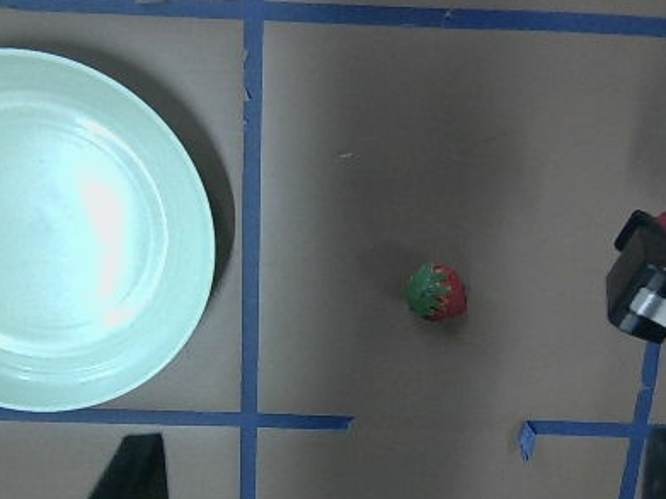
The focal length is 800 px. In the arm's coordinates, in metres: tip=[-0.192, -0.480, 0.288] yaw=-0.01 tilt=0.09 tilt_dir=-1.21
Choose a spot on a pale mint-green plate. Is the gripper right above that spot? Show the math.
Pale mint-green plate: at (28, 235)
Where the gripper would land: (361, 180)
Error right in the image ≈ -0.183 m
Error up in the image ≈ -0.026 m
Image right, in the arm's axes = (cos(yaw), sin(yaw)) = (cos(-0.01), sin(-0.01)) = (1.000, -0.010)
Image up, in the arm's axes = (-sin(yaw), cos(yaw)) = (0.010, 1.000)
Move = error right · image right + error up · image up = -0.183 · (1.000, -0.010) + (-0.026) · (0.010, 1.000) = (-0.183, -0.024) m
Goal = tip + move = (-0.192, -0.480) + (-0.183, -0.024) = (-0.375, -0.504) m
Length of the move = √((-0.183)² + (-0.024)²) = 0.185 m
Lined up (within 0.02 m)? 0.185 ≥ 0.02, so no
